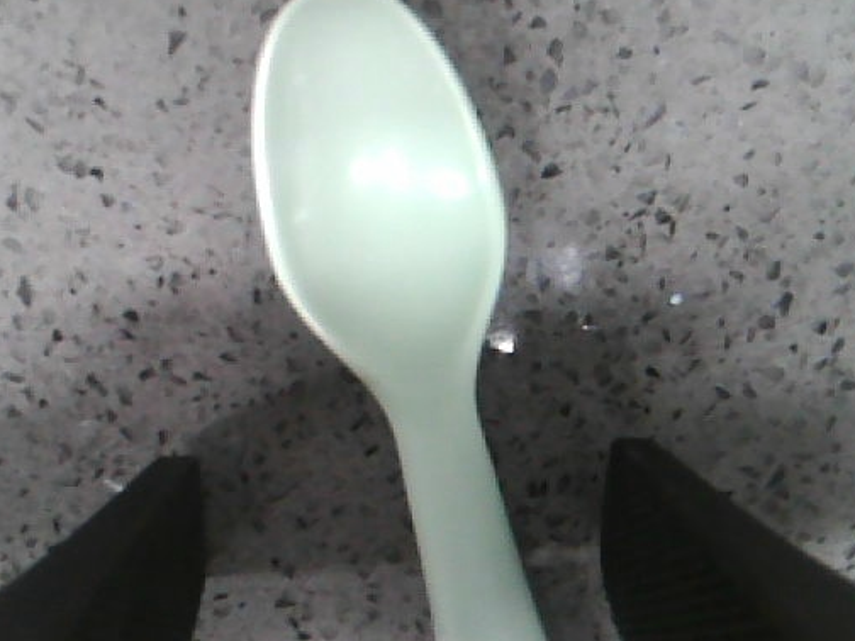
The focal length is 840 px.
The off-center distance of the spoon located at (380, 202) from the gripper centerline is 2 millimeters left.
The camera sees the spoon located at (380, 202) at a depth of 123 millimeters.
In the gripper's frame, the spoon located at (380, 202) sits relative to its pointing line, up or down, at 40 millimeters up.
